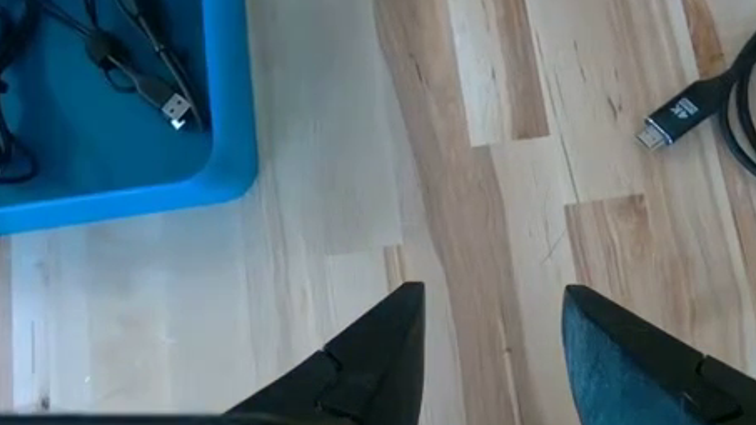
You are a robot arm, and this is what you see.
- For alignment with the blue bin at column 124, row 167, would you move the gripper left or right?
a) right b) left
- b) left
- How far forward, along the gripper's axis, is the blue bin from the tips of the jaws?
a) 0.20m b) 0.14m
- a) 0.20m
